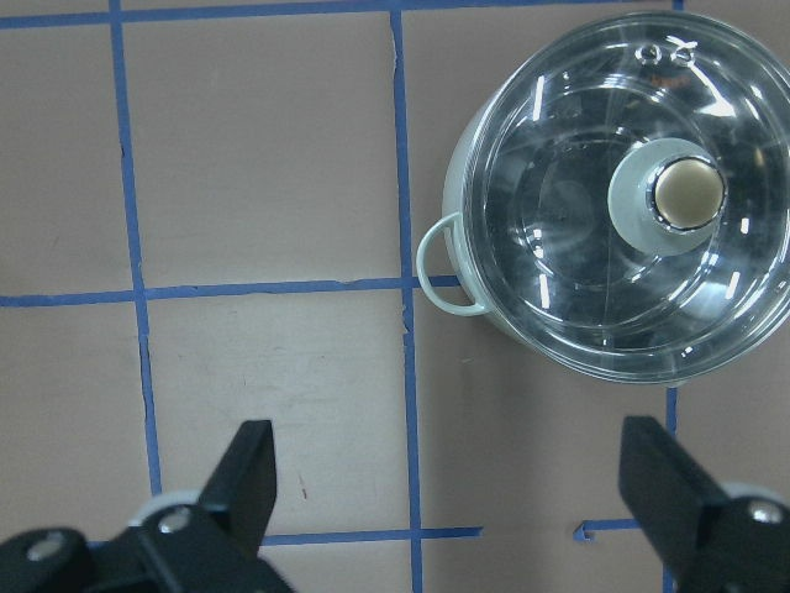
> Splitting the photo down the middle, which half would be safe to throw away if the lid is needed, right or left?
Left
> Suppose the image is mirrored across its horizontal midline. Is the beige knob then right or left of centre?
Right
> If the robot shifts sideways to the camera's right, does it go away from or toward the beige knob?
Toward
